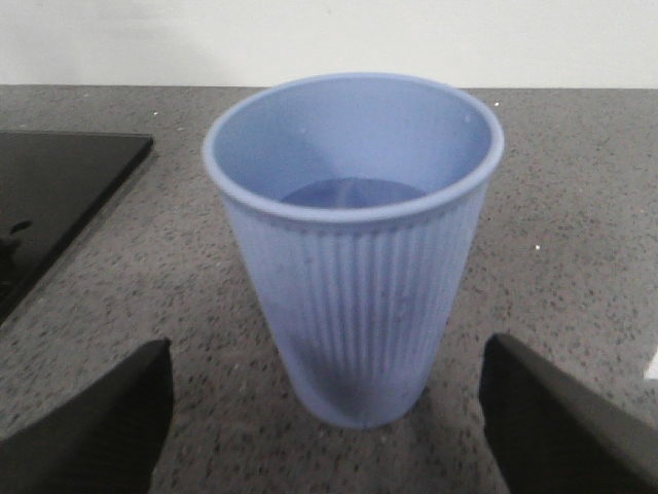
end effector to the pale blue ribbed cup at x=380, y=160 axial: 9 cm
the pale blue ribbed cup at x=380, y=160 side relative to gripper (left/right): Right
